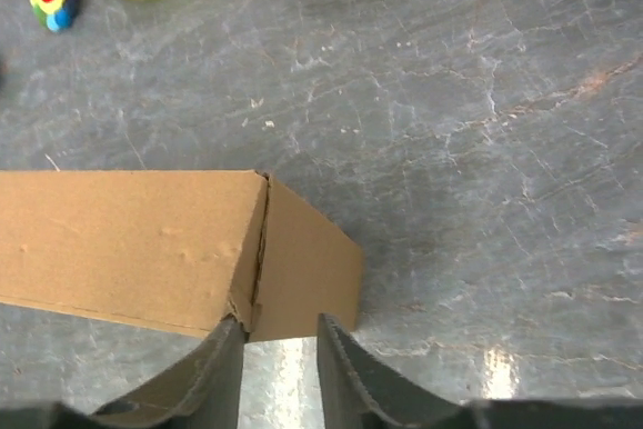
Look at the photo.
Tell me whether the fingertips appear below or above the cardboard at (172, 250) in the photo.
In the photo, the fingertips are below the cardboard at (172, 250).
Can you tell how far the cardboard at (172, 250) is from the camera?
It's roughly 15.4 cm from the lens.
